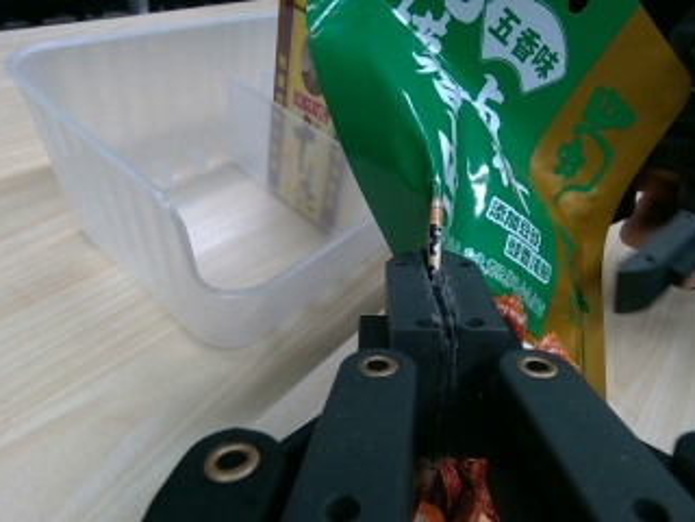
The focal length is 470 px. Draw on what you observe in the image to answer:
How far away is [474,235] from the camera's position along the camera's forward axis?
131 millimetres

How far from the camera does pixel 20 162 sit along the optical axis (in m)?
0.297

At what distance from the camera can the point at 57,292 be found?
0.236 meters

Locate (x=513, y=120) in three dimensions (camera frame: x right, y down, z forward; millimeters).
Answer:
(54, -46, 149)

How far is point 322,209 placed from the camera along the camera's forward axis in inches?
11.42

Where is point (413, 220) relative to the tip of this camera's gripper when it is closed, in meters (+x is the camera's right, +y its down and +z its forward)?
(-0.001, -0.019, 0.016)

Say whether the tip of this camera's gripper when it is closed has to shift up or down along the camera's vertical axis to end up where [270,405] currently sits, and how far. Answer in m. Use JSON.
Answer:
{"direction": "down", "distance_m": 0.057}

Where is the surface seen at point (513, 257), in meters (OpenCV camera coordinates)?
(0.051, -0.001, 0.140)

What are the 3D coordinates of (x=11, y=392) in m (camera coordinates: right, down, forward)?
(-0.134, 0.053, 0.200)

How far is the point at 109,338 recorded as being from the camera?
224 mm

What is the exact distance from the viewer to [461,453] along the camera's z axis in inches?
3.15

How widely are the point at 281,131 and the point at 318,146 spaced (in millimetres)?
31

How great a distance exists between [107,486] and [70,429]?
0.094 feet

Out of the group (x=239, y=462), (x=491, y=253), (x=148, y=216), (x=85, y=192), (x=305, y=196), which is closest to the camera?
(x=239, y=462)

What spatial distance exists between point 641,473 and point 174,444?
18.5 cm

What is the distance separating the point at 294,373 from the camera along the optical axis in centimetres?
22.7

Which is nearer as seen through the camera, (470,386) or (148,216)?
(470,386)

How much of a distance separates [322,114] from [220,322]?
0.408ft

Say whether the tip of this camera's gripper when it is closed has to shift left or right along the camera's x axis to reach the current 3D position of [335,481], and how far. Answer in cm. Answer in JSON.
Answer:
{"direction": "left", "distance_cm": 2.0}

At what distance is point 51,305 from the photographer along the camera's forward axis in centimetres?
23.1

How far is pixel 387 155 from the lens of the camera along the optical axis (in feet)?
0.397

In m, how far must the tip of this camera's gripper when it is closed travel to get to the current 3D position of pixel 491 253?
0.034

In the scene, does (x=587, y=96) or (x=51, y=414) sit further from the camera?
(x=51, y=414)

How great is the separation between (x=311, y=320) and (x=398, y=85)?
0.161 m

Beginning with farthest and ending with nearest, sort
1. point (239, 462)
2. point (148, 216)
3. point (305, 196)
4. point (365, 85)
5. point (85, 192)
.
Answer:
point (305, 196)
point (85, 192)
point (148, 216)
point (365, 85)
point (239, 462)

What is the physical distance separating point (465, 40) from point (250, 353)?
0.166 metres

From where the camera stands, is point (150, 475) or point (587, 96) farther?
point (150, 475)
